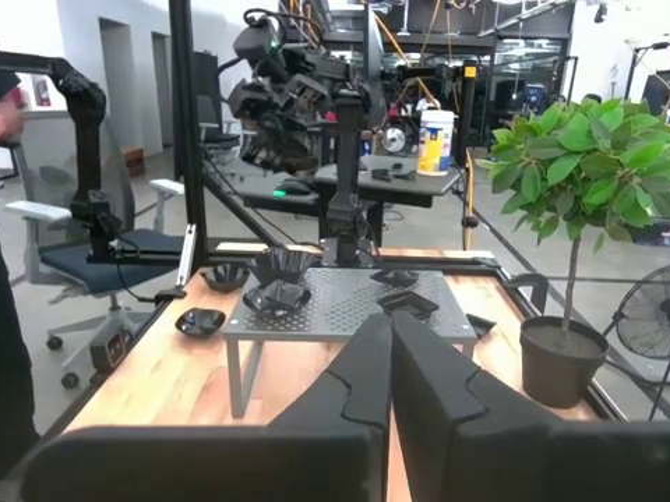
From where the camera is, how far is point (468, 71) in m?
1.617

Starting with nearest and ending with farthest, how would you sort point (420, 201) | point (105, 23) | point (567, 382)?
point (567, 382) < point (420, 201) < point (105, 23)

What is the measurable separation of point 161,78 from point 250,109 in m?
6.638

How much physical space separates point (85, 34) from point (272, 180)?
5300 millimetres

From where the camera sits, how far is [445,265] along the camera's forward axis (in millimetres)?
1134

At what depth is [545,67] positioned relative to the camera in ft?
15.982

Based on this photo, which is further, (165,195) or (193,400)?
(165,195)

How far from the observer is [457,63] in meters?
1.648

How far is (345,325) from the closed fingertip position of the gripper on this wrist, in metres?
0.476

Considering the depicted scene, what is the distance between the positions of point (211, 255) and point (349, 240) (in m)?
0.346

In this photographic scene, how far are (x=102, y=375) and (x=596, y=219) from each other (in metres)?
0.716

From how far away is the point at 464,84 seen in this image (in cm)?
162.4

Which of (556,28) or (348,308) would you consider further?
(556,28)

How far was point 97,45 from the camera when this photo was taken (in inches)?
225.90

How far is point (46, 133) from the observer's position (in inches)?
76.79

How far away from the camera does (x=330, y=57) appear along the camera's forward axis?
0.820 m

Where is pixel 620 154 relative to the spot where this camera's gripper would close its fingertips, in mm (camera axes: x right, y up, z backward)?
(295, 124, -370)

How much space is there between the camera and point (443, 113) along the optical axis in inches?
58.13

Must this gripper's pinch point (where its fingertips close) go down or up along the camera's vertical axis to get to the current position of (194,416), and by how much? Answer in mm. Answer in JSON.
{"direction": "down", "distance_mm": 204}

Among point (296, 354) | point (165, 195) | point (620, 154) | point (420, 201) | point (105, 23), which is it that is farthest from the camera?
point (105, 23)

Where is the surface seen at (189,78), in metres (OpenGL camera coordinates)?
(-0.313, 0.371, -0.985)

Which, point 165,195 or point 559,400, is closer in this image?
point 559,400

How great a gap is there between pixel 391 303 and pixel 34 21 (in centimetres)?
596.8

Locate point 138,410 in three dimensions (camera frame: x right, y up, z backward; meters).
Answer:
(-0.267, -0.218, -0.622)

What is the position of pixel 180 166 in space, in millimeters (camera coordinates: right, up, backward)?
(-350, 192, -1043)

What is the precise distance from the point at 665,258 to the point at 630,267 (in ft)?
1.510

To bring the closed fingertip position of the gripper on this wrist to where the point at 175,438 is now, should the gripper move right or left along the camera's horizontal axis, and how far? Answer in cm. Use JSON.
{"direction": "left", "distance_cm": 2.6}
